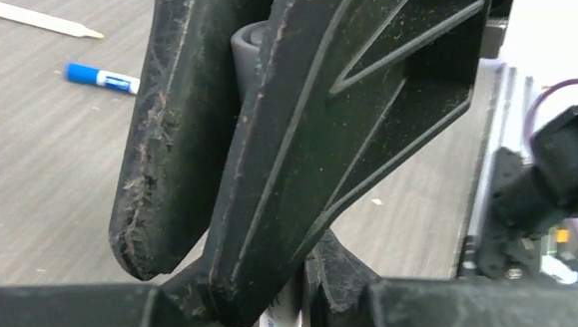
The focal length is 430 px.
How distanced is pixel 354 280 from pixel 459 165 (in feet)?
1.567

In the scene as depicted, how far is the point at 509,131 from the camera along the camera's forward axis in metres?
0.590

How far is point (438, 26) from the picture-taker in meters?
0.083

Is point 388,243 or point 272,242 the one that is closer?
point 272,242

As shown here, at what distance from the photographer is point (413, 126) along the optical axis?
0.093m

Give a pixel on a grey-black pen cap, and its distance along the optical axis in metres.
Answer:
(248, 48), 0.071 metres

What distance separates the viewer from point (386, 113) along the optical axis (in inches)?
3.70

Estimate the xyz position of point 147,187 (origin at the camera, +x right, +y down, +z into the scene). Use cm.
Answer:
(-2.1, 0.4, 6.3)

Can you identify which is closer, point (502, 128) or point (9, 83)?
point (9, 83)

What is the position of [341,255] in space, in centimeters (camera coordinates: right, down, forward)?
(1.2, 2.1, 9.7)

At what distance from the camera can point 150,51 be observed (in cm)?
6.7

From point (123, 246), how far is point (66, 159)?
34.8 cm

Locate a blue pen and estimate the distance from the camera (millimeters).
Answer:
(102, 78), 416 millimeters

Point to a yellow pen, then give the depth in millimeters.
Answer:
(40, 19), 445 millimeters

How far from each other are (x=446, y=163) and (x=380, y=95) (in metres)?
0.461

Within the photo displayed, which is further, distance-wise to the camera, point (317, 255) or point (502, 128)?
point (502, 128)

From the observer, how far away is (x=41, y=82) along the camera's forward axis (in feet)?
1.331

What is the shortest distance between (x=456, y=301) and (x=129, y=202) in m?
0.047

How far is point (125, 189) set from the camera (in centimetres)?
6.3

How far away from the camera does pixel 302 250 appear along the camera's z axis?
7.1 cm
